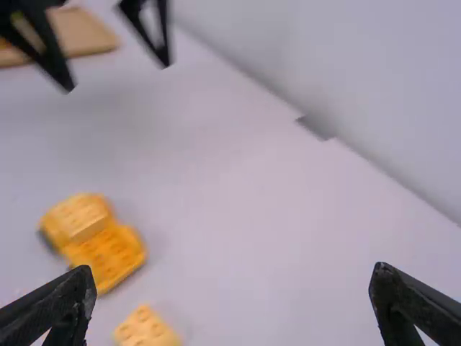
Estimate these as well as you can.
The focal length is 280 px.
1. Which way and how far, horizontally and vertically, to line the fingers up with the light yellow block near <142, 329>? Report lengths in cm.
6.8 cm left and 12.4 cm down
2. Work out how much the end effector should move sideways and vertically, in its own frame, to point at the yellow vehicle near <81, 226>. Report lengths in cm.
12.9 cm left and 7.0 cm down
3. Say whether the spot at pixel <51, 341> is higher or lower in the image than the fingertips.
lower
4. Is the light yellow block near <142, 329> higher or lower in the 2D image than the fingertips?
lower
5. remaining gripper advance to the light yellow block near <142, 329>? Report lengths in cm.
7.0 cm
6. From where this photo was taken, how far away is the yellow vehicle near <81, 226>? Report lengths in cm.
23.8 cm
